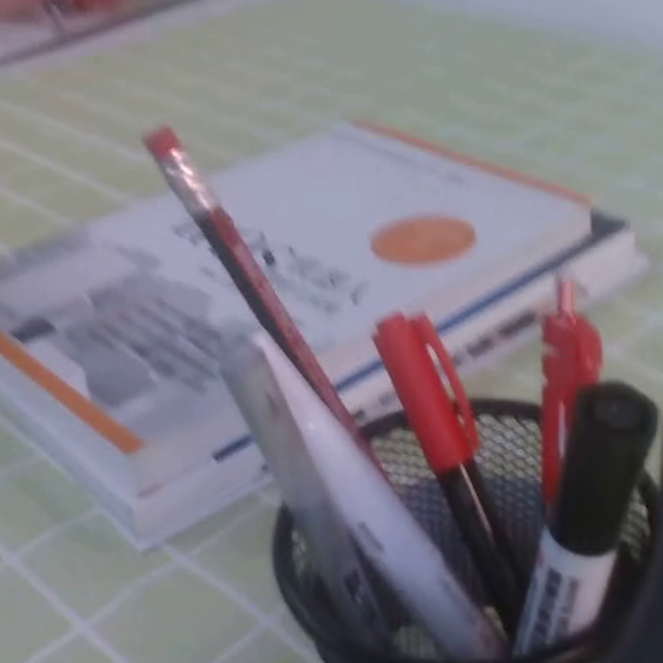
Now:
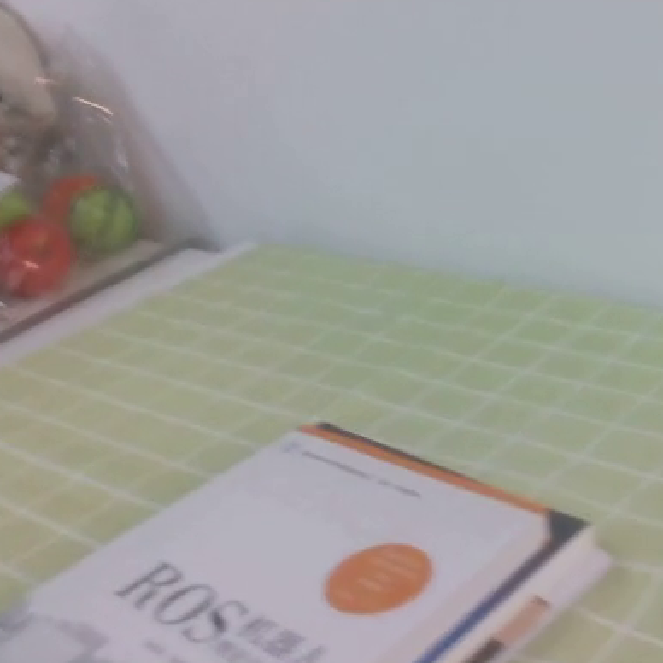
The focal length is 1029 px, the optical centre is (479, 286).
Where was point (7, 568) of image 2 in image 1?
[63, 218]
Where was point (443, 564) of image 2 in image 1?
[485, 235]
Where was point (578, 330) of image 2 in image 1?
[634, 79]
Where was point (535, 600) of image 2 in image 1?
[575, 286]
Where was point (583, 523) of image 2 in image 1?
[625, 224]
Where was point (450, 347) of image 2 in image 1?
[503, 83]
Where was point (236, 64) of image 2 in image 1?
out of view
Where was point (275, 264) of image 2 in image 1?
[331, 0]
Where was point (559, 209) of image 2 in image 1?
out of view
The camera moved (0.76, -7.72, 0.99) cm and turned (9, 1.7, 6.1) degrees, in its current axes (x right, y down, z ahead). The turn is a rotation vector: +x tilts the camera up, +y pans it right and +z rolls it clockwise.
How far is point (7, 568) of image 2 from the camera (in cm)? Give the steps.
Same point in image 1: (63, 218)
Lens distortion: small
Without the rotation = (63, 218) rotated by (-9, -1.7, -6.1) degrees = (28, 427)
Parallax in y = 427 - 568 = -141 px
Pixels from centre = 427 - 286 = 141 px
Depth = (focal length * move down - pixels from centre * move ahead) / parallax = (1029 * (-7.72) - 141 * 0.99) / (-141) = (-7943.88 - 139.59) / (-141) = -8083.47 / (-141) = 57.3 cm
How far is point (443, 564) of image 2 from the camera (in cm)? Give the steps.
Same point in image 1: (485, 235)
Lens distortion: small
Without the rotation = (485, 235) rotated by (-9, -1.7, -6.1) degrees = (458, 398)
Parallax in y = 398 - 564 = -166 px
Pixels from centre = 398 - 286 = 112 px
Depth = (focal length * move down - pixels from centre * move ahead) / parallax = (1029 * (-7.72) - 112 * 0.99) / (-166) = (-7943.88 - 110.88) / (-166) = -8054.76 / (-166) = 48.5 cm
